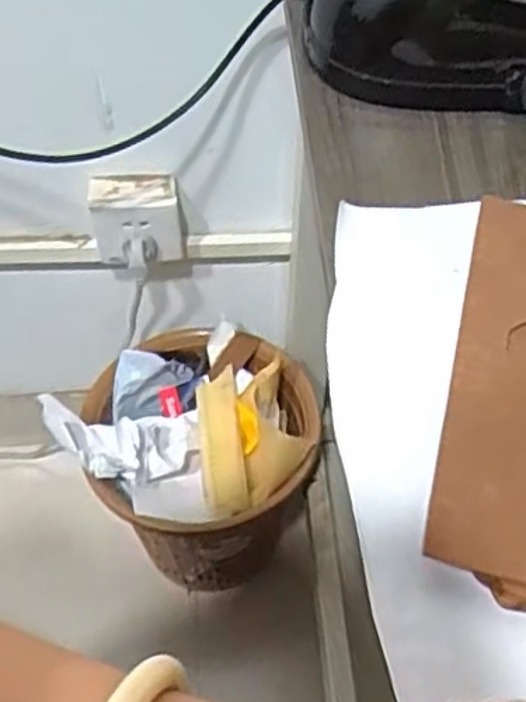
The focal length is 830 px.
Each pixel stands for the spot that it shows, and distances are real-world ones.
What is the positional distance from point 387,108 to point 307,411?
0.494m

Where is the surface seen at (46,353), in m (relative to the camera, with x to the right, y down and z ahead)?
(-0.270, 0.002, 1.081)

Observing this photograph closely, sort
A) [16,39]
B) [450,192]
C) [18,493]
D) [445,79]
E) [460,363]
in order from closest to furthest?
[460,363]
[450,192]
[445,79]
[16,39]
[18,493]

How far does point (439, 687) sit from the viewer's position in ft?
1.179

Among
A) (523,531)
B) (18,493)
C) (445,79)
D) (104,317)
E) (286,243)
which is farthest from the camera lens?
(18,493)

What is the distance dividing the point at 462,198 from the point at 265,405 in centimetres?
44.5

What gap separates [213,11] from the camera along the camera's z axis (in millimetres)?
737

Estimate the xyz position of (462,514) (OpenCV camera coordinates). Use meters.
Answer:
(0.092, 0.075, 0.385)

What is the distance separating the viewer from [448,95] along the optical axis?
584mm

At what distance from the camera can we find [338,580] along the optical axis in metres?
0.926

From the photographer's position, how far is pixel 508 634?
37.5cm

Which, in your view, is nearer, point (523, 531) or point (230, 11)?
point (523, 531)

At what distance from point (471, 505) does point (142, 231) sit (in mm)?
546

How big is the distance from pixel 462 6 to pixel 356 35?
0.076m

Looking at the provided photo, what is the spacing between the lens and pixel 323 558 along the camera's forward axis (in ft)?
3.082

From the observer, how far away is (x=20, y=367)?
109.7 centimetres

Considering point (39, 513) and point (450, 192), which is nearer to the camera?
point (450, 192)

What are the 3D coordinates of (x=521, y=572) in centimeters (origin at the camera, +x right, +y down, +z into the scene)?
(11.5, 9.8, 37.2)

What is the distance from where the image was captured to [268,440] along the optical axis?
0.915 meters

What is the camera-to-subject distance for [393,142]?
1.813ft

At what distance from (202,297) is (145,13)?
1.232 feet

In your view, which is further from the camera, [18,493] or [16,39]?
[18,493]

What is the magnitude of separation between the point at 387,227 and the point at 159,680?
0.949 ft
